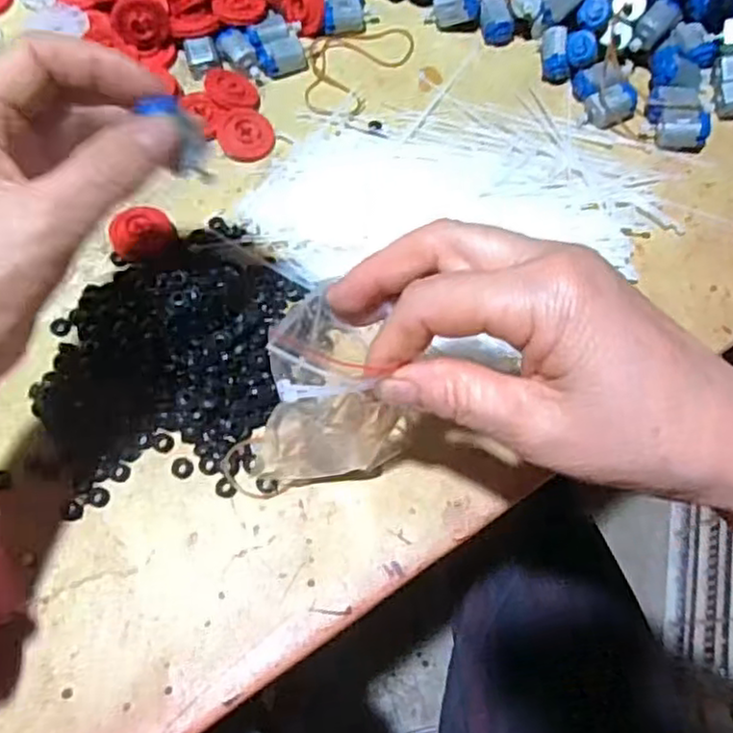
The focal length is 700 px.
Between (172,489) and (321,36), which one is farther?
(321,36)

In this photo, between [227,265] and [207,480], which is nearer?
[207,480]

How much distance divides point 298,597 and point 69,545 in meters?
0.112

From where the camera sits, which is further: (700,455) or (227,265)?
(227,265)

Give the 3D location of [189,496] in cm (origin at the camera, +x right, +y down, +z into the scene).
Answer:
(-8.5, 6.3, 33.4)

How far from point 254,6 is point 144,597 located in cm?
34.9

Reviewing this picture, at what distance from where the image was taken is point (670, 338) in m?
0.205

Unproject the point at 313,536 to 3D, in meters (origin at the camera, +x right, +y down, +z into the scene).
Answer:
(-0.025, 0.080, 0.326)

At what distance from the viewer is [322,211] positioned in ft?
1.260

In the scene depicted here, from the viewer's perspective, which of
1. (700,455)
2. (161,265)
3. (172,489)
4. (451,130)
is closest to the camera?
(700,455)

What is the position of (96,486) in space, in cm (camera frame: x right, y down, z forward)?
(-13.1, 5.8, 33.7)

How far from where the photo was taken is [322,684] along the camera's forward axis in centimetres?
97.1

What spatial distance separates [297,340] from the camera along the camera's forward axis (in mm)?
271

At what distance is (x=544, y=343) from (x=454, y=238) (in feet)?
0.176

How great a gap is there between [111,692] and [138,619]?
3.0 cm

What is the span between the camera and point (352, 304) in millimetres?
259

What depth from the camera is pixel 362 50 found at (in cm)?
44.0

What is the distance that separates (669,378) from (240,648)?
0.215m

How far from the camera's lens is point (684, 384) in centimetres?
20.0

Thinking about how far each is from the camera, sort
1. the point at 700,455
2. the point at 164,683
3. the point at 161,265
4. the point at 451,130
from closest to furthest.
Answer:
1. the point at 700,455
2. the point at 164,683
3. the point at 161,265
4. the point at 451,130

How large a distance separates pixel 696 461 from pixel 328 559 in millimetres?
177

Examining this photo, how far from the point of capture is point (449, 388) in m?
0.230

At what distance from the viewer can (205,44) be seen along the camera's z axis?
42.5 centimetres
